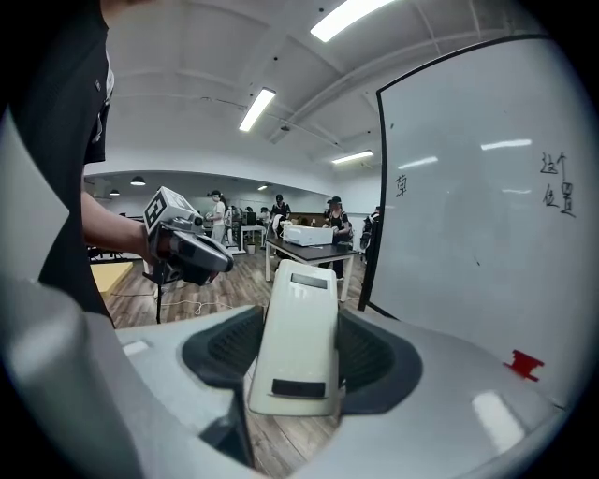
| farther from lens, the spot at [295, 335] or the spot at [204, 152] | The spot at [204, 152]. |
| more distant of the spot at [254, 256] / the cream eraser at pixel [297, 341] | The spot at [254, 256]. |
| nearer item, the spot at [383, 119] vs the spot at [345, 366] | The spot at [345, 366]. |
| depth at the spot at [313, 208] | 19ft. |
